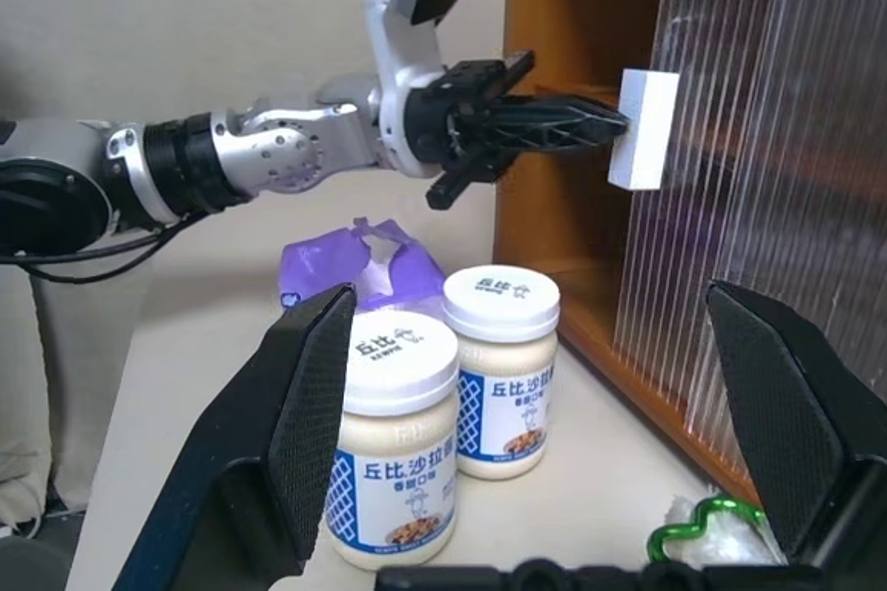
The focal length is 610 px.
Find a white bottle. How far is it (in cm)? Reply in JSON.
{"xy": [502, 307], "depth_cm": 26.0}
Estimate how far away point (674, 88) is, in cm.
26.9
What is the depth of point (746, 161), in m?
0.238
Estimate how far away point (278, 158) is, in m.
0.344
